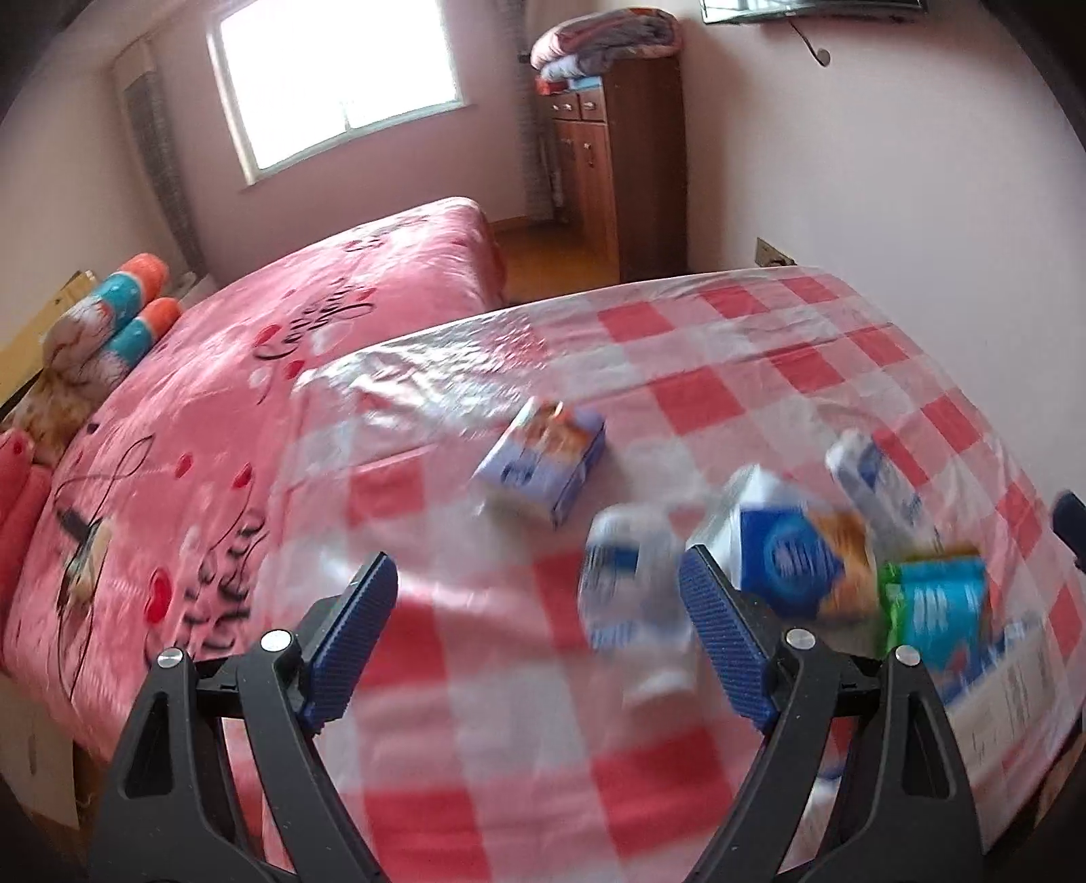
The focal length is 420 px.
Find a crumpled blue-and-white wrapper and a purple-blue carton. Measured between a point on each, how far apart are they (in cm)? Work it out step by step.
Crumpled blue-and-white wrapper: pixel (632, 585), depth ≈ 17.9 cm
Purple-blue carton: pixel (544, 469), depth ≈ 23.2 cm
Difference across the image ≈ 6.4 cm
Depth difference = 23.2 − 17.9 = 5.3 cm
Total distance = √(difference across the image² + depth difference²) = √(6.4² + 5.3²) = 8.3 cm
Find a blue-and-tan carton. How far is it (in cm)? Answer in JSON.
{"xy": [795, 551], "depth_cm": 15.7}
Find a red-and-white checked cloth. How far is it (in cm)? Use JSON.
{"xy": [679, 401], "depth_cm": 28.5}
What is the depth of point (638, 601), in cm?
17.5
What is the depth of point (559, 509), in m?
0.227
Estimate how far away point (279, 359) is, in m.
0.662
